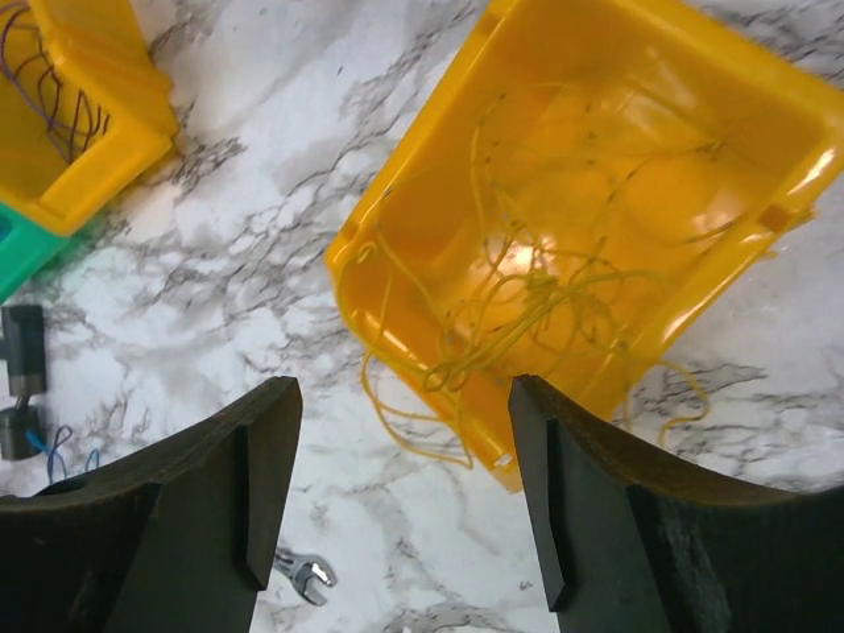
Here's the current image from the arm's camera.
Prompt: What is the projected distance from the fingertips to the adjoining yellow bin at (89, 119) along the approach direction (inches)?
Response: 11.1in in the pointing direction.

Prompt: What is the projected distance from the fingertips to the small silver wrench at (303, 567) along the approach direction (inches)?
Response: 0.4in in the pointing direction.

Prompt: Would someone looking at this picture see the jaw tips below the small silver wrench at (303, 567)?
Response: No.

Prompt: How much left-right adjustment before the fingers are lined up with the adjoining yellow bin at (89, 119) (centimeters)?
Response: Maybe 24.3cm left.

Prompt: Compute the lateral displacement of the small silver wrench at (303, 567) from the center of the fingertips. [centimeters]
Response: Around 7.1cm left.

